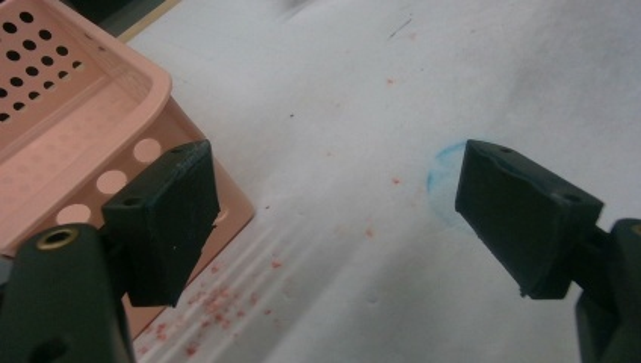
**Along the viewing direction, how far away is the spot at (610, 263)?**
6 cm.

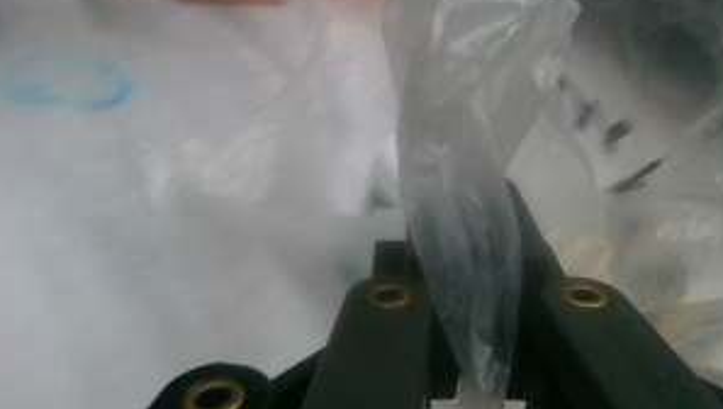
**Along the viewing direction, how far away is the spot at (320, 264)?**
23 cm.

